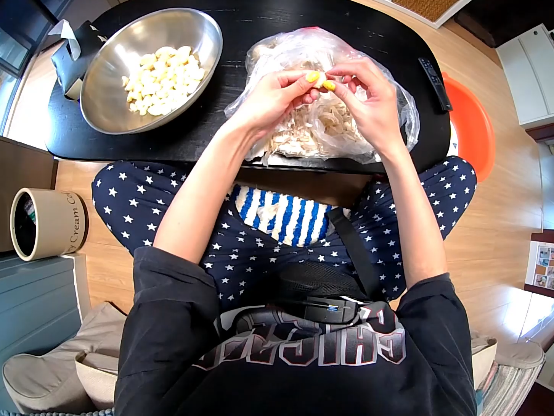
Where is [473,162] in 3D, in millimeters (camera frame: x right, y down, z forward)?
(646, -168, 562)

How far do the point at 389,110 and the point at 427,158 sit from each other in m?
0.261

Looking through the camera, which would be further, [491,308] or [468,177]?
[491,308]

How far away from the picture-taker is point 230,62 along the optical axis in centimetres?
36.8

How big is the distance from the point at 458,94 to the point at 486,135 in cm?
17.0

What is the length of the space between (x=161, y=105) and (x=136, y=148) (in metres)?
0.086

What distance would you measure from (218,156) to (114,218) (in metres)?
0.179

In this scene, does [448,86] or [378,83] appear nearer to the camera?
[378,83]

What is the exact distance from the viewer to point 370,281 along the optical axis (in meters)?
0.400

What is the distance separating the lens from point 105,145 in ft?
1.117

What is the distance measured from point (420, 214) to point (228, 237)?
0.292 meters

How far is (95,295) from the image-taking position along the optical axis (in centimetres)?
70.5

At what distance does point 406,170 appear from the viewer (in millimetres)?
254

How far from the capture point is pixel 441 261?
0.844 feet

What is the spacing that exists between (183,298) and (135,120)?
1.037ft

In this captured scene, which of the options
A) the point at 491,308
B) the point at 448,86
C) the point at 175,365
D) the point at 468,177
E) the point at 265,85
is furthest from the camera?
the point at 491,308

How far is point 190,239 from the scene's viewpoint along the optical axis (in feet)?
0.908

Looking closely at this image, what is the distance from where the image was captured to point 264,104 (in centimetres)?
25.1

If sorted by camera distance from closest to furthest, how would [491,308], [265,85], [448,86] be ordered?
1. [265,85]
2. [448,86]
3. [491,308]

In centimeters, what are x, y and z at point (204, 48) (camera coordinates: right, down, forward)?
(-12.4, -26.8, 31.1)

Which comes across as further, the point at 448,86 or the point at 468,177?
the point at 448,86

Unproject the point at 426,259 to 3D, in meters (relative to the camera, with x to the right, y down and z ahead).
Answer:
(0.201, 0.067, 0.265)

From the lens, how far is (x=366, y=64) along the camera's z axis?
0.728 ft
